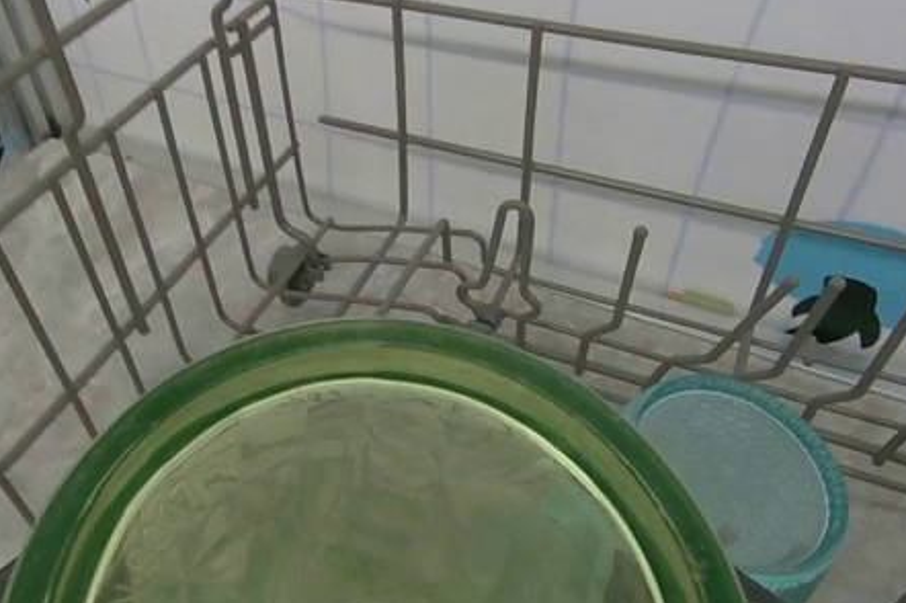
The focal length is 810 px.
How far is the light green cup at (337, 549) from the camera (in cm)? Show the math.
Real size ≈ 6.5 cm
Endpoints: (23, 549), (722, 549)
Size in the image = 722 - 23 = 699 px
Distance from the camera = focal length × real size / size in the image = 810 × 6.5 / 699 = 7.5 cm
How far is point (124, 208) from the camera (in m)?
0.53
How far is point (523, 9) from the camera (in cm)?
39.4
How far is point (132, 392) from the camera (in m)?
0.41
